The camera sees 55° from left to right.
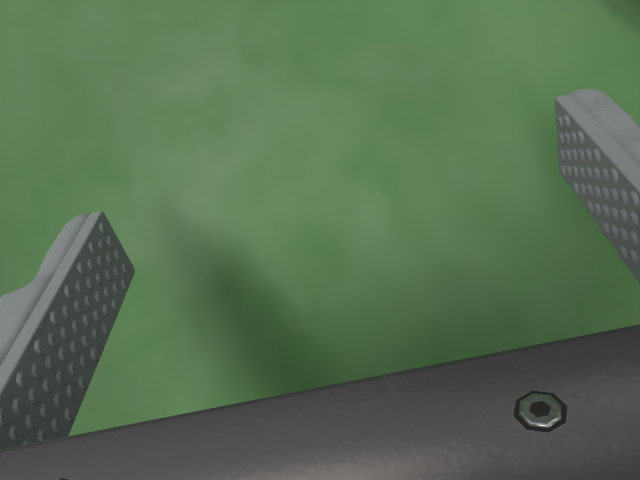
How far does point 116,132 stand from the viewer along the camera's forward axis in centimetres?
20.8

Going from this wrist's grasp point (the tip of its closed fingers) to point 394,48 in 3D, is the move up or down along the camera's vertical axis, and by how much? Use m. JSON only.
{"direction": "up", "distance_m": 0.049}

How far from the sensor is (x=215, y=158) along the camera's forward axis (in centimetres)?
20.4

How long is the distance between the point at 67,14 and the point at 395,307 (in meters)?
0.149

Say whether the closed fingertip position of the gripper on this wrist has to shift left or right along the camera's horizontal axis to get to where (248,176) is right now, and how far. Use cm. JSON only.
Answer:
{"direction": "left", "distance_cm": 2.5}

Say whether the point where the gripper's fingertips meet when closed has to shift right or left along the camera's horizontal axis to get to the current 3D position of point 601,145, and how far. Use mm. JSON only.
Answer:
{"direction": "right", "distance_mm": 52}

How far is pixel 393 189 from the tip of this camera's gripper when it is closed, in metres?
0.049

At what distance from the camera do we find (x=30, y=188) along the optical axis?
21.3cm

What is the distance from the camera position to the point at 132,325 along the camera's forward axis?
20.9 cm

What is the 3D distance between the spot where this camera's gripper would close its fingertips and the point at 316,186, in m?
0.047

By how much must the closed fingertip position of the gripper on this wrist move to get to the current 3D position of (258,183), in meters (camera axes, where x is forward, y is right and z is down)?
(0.050, -0.022, -0.006)

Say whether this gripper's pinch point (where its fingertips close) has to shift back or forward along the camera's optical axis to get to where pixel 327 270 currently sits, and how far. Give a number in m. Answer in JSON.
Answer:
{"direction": "forward", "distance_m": 0.047}

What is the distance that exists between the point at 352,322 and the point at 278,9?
4.11 inches

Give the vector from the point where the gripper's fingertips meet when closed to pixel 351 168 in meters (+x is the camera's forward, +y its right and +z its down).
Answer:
(0.045, 0.008, -0.011)

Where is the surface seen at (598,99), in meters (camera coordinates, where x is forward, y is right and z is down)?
(0.131, 0.059, -0.030)

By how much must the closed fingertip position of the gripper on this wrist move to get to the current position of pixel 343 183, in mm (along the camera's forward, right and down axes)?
(46, 6, -6)

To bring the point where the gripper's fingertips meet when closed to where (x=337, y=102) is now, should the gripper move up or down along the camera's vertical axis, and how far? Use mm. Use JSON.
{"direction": "up", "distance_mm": 32}

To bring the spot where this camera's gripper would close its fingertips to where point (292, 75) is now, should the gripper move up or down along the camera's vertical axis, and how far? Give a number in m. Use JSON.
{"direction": "up", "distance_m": 0.041}

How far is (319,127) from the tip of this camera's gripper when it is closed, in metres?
0.052
